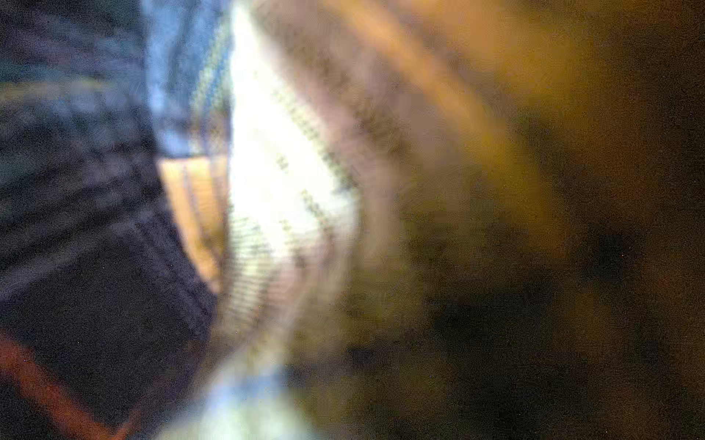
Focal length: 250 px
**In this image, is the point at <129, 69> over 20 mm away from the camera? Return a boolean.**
true

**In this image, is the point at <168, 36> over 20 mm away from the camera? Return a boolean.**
true

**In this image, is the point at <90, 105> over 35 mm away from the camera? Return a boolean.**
true

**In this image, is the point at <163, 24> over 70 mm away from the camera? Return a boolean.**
false

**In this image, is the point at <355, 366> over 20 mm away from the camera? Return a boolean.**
true

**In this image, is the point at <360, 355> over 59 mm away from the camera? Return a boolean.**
false

